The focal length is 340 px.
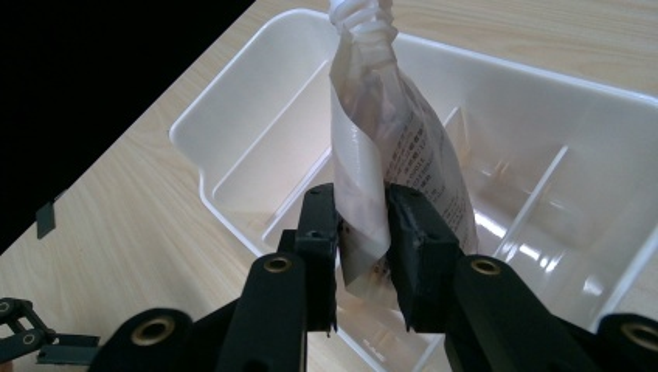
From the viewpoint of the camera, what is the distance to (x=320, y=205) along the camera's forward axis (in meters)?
0.09

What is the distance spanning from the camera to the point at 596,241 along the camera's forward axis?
0.18m

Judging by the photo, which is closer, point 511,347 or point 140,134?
point 511,347

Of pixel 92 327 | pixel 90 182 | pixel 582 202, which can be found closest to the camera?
pixel 582 202

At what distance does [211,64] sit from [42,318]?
314mm

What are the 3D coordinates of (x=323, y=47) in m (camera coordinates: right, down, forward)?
(-0.003, -0.097, 0.235)

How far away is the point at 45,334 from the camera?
0.18 m

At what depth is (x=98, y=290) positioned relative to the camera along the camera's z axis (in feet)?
1.01

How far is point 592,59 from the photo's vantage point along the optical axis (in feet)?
0.76

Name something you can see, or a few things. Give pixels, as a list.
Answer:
- clear packet [396, 146]

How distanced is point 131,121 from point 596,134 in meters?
0.52

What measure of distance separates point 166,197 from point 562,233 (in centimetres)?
32.2

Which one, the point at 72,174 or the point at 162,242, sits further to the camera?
the point at 72,174

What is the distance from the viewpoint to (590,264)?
7.13 inches

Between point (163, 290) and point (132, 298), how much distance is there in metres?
0.03

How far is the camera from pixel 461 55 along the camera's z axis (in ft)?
0.53

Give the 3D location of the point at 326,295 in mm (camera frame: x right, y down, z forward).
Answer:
(0, 24, 75)

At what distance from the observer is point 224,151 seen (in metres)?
0.24
